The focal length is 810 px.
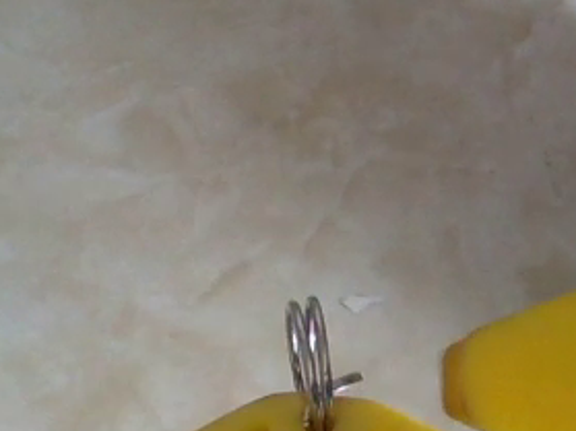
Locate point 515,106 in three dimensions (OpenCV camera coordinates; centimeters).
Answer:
(9.9, -4.8, 34.5)

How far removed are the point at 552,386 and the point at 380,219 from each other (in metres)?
0.177

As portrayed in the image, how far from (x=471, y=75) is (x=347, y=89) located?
0.210 feet

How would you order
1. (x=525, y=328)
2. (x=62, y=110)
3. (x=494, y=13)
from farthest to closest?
(x=494, y=13), (x=62, y=110), (x=525, y=328)

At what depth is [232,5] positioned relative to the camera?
0.296m

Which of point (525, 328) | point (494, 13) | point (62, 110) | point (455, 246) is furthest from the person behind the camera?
point (494, 13)

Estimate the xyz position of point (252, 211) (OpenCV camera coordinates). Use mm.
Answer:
(-12, -2, 275)

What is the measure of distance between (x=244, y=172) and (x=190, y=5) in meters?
0.065

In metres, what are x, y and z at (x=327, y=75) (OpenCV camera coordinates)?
(0.015, -0.054, 0.306)

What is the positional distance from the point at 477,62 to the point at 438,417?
0.151m

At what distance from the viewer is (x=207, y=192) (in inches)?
10.64

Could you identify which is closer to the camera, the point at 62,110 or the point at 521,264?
the point at 62,110

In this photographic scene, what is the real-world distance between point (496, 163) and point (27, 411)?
0.659 feet

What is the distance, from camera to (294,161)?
288mm

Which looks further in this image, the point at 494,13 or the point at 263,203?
the point at 494,13

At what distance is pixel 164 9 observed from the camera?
28.3 cm

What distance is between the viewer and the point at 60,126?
255 millimetres

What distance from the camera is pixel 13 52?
25.5cm

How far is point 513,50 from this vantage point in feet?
1.164

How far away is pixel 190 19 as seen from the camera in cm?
28.7

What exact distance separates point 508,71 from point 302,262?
0.141 meters

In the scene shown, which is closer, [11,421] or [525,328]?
[525,328]

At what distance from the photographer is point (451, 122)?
1.069 ft
